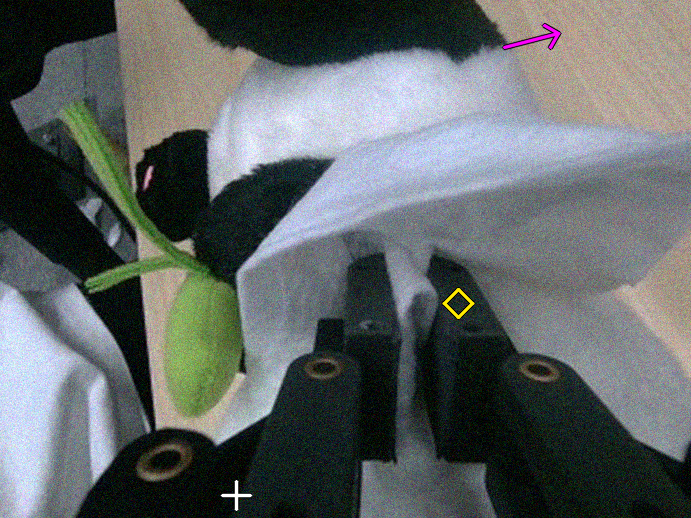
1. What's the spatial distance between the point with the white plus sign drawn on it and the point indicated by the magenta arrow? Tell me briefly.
Just about 293 millimetres.
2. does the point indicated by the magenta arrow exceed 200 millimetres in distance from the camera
Yes.
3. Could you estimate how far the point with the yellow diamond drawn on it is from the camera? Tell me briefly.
Maybe 82 millimetres.
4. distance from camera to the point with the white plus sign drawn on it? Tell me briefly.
About 61 millimetres.
